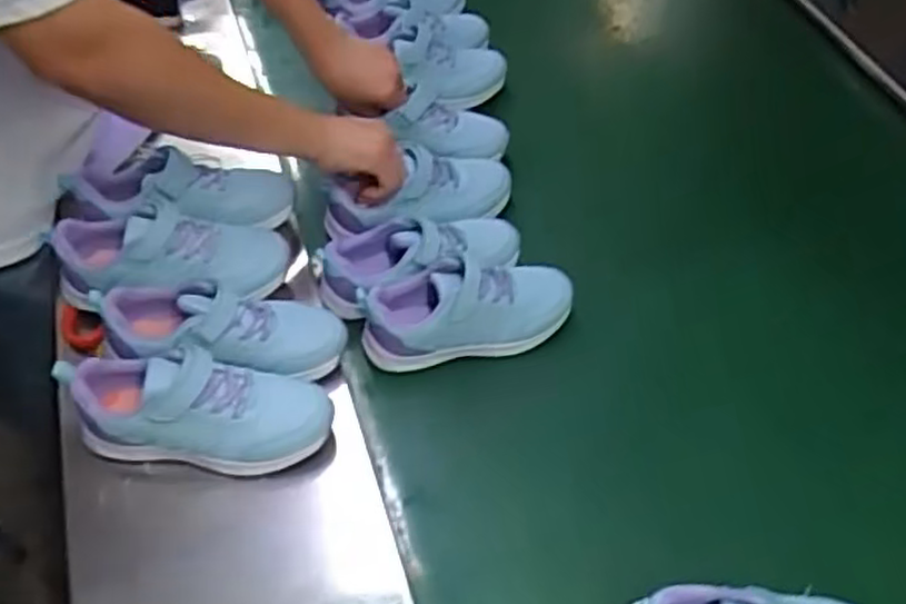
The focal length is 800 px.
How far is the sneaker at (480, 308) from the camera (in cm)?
77.3
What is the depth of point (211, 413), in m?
0.62
